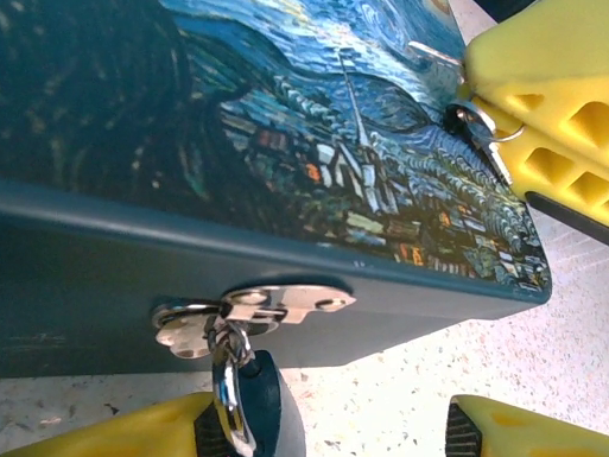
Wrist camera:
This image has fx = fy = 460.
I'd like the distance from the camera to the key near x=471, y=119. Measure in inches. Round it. That's 4 in.
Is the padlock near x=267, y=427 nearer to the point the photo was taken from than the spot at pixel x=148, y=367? yes
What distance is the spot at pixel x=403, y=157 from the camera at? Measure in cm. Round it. It's 9 cm away.
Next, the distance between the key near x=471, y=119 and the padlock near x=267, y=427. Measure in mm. About 82 mm, straight-line.
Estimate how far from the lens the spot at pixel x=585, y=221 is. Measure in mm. That's 120 mm.
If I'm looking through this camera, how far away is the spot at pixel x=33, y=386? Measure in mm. 98 mm from the camera.
